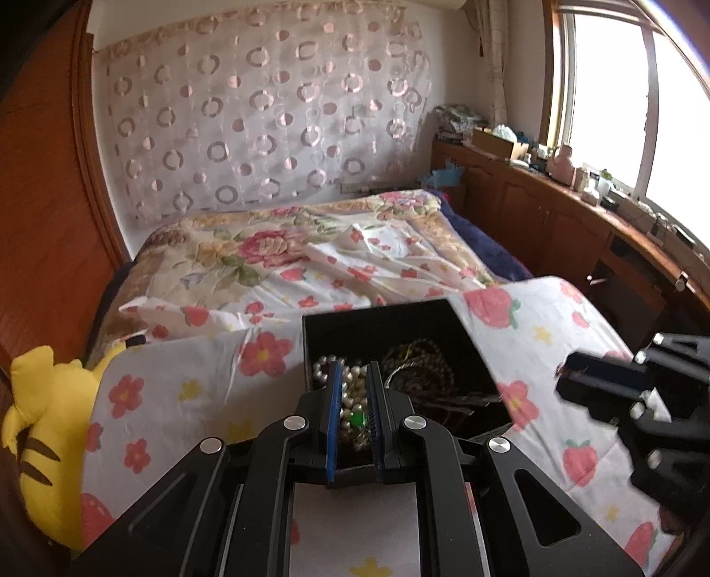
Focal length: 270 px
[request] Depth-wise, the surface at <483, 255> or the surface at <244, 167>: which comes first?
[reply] the surface at <483, 255>
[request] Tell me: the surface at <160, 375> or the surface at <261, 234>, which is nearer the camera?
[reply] the surface at <160, 375>
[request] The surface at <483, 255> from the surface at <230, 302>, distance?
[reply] approx. 864 millimeters
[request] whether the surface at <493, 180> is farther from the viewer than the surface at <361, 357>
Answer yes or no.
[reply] yes
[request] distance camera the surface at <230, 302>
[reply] approx. 707 millimeters
